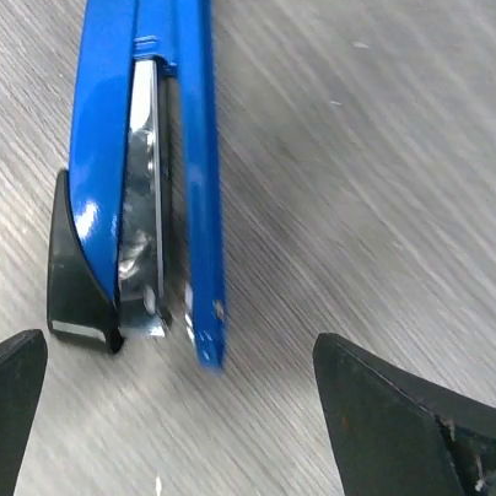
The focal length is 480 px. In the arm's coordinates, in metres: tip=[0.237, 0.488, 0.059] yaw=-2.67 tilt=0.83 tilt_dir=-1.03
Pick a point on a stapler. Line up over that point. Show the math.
Stapler: at (146, 33)
Going straight down, the gripper lands at: (181, 336)
Error right in the image ≈ -0.011 m
Error up in the image ≈ 0.100 m
Image right, in the arm's axes = (cos(yaw), sin(yaw)) = (cos(-2.67), sin(-2.67)) = (-0.891, -0.454)
Image up, in the arm's axes = (-sin(yaw), cos(yaw)) = (0.454, -0.891)
Move = error right × image right + error up × image up = -0.011 × (-0.891, -0.454) + 0.100 × (0.454, -0.891) = (0.055, -0.084) m
New position = tip + move = (0.237, 0.488) + (0.055, -0.084) = (0.292, 0.404) m
Length of the move = √(0.055² + (-0.084)²) = 0.100 m
Lined up already (within 0.02 m)? 0.100 ≥ 0.02, so no
